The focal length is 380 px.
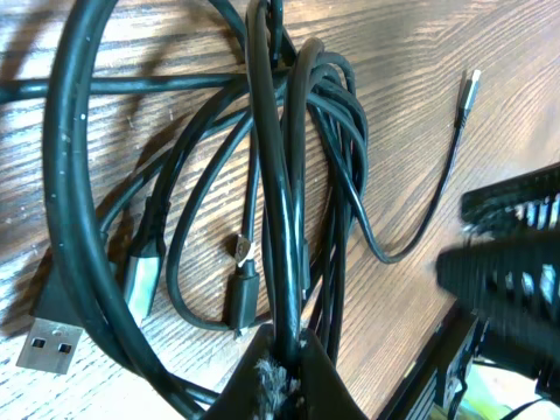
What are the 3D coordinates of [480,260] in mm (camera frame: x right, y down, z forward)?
(62, 16, 115)

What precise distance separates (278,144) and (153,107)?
0.168ft

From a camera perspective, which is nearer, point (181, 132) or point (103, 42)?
point (103, 42)

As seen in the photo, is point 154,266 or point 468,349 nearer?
point 154,266

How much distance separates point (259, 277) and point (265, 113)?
0.096 metres

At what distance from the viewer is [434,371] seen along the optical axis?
0.357 m

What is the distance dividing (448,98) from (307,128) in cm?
15.8

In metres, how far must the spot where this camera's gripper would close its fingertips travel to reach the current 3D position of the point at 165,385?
0.033

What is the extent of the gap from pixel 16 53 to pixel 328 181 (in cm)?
12.9

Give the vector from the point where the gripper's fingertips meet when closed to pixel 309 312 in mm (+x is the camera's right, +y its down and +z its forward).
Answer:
(12, 16, 90)

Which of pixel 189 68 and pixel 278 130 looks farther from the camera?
pixel 189 68

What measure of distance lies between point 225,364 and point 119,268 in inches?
2.83

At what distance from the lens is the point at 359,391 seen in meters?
0.275

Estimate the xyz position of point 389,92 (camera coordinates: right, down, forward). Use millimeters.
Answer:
(60, -64, 204)

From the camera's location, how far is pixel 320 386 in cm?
6.3

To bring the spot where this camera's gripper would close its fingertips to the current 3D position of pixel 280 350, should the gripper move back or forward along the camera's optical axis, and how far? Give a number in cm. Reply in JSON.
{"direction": "back", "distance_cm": 1.8}

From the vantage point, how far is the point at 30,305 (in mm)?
100

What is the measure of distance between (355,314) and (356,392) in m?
0.075

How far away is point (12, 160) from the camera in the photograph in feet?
0.292

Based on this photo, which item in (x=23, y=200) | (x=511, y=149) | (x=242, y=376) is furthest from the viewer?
(x=511, y=149)

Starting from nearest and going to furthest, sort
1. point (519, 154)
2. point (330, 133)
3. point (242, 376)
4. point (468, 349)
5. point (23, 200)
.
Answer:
point (242, 376), point (23, 200), point (330, 133), point (468, 349), point (519, 154)

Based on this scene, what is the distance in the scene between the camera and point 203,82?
0.387ft

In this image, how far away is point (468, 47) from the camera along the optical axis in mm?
269

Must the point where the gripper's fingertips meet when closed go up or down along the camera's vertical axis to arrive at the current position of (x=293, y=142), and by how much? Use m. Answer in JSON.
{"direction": "up", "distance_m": 0.049}

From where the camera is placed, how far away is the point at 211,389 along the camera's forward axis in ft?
0.516

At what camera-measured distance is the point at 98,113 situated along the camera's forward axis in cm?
10.0

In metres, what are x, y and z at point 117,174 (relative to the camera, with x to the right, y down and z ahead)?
(-0.046, -0.010, 0.108)
